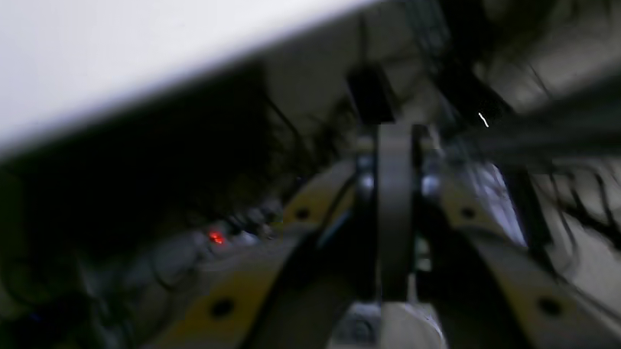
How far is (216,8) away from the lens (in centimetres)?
13.5

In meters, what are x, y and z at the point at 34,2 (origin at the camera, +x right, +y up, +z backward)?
(-0.086, 0.055, -0.148)

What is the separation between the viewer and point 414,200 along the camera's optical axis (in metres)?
0.10

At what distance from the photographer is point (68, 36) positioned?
5.79 inches

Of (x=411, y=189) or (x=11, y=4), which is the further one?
(x=11, y=4)

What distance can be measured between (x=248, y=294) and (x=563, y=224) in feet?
2.88

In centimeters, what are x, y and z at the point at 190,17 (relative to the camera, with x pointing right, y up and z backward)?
(-3.7, 4.9, -13.7)

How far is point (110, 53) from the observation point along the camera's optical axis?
0.14 meters

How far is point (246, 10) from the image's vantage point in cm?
13.3

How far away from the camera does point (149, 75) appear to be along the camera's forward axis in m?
0.14

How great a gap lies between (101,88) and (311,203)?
9.0cm

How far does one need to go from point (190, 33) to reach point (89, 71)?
36mm

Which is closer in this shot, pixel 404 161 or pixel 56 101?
pixel 404 161

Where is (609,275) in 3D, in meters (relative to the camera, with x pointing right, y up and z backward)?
(0.607, -0.209, -0.758)

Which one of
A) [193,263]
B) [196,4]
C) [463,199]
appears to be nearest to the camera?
[463,199]

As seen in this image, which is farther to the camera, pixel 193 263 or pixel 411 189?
pixel 193 263

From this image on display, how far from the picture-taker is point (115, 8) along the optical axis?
142 millimetres

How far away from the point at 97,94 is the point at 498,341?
139 millimetres

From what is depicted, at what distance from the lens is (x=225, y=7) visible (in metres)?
0.13

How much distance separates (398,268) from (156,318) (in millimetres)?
817

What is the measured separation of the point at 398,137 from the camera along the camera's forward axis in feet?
0.33

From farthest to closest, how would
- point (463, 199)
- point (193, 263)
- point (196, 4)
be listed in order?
point (193, 263)
point (196, 4)
point (463, 199)
